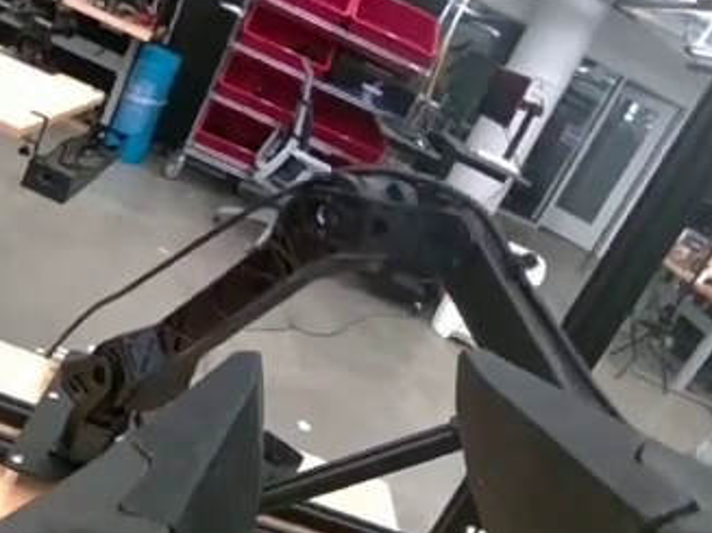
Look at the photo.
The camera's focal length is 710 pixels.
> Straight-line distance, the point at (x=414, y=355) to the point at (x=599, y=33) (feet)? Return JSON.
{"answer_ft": 10}
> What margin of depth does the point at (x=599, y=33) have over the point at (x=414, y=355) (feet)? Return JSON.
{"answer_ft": 5}
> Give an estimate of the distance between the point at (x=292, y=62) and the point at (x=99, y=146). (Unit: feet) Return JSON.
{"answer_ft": 8}
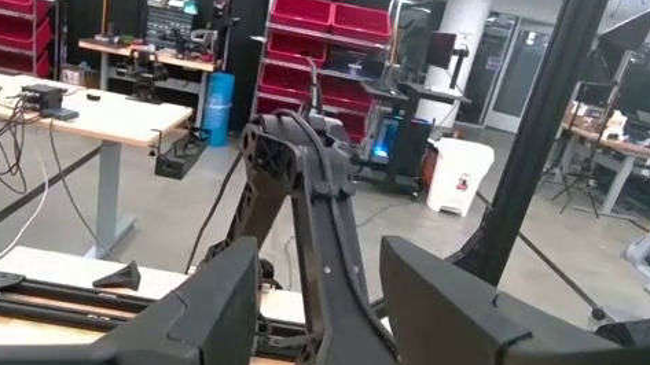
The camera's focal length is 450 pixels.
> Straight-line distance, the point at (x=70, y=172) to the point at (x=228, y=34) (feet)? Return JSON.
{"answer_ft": 8}
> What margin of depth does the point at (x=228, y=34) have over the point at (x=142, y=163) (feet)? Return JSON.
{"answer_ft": 4}
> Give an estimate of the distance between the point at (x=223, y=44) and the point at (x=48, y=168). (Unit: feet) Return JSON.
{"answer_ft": 8}
